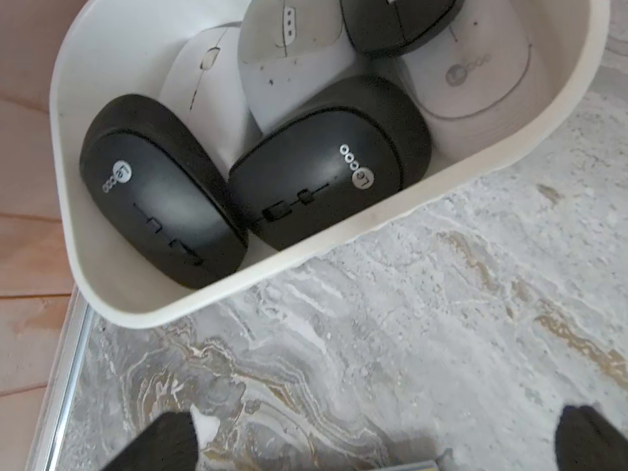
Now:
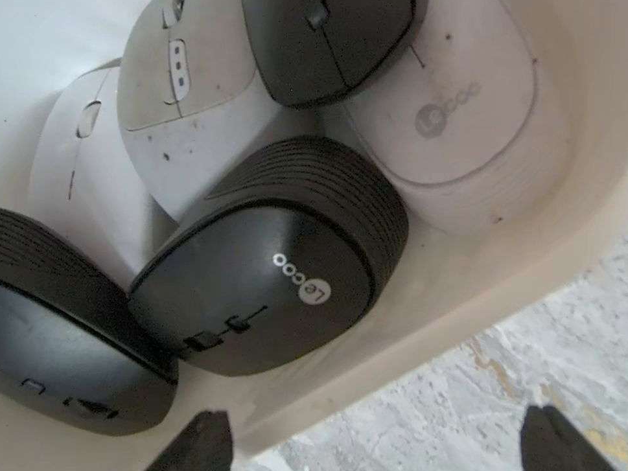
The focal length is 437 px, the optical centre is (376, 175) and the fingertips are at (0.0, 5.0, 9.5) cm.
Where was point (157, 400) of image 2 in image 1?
[231, 258]
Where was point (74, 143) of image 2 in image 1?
[198, 73]
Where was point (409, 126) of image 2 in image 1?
[440, 78]
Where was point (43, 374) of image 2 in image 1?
[163, 216]
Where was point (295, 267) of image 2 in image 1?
[353, 156]
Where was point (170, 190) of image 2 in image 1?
[266, 108]
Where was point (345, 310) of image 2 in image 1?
[380, 196]
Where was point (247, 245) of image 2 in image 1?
[324, 137]
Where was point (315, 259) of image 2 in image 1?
[367, 153]
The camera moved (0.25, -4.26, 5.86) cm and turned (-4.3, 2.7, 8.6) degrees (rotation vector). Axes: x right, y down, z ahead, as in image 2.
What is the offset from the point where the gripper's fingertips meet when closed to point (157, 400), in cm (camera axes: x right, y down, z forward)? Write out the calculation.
Same point in image 1: (231, 258)
Lens distortion: small
With the camera's turn undone = (231, 258) rotated by (4.3, -2.7, -8.6) degrees = (222, 248)
Parallax in y = 248 - 400 = -152 px
Pixels from centre = 248 - 175 = 73 px
Depth = (focal length · move down - pixels from centre · move ahead) / parallax = (437 · (-4.26) - 73 · 5.86) / (-152) = (-1861.62 - 427.78) / (-152) = -2289.4 / (-152) = 15.1 cm
Right of the camera ≈ -7.6 cm
Down from the camera ≈ 7.2 cm
Offset = (right, down, depth) - fingertips = (-7.6, 7.2, 15.1) - (0.0, 5.0, 9.5) = (-7.6, 2.2, 5.6) cm
Between the fingers? no
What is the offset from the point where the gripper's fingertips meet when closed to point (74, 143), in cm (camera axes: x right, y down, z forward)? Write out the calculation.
Same point in image 1: (198, 73)
Lens distortion: small
With the camera's turn undone = (198, 73) rotated by (4.3, -2.7, -8.6) degrees = (154, 66)
Parallax in x = 154 - 74 = 80 px
Pixels from centre = 154 - 376 = -222 px
Depth = (focal length · move right - pixels from centre · move ahead) / parallax = (437 · 0.25 - (-222) · 5.86) / 80 = (109.25 - (-1300.92)) / 80 = 1410.17 / 80 = 17.6 cm
Right of the camera = (x - centre x) · depth / focal length = (74 - 376) · 17.6 / 437 = -12.2 cm
Down from the camera = (y - centre y) · depth / focal length = (143 - 175) · 17.6 / 437 = -1.3 cm
Offset = (right, down, depth) - fingertips = (-12.2, -1.3, 17.6) - (0.0, 5.0, 9.5) = (-12.2, -6.3, 8.1) cm
Between the fingers? no
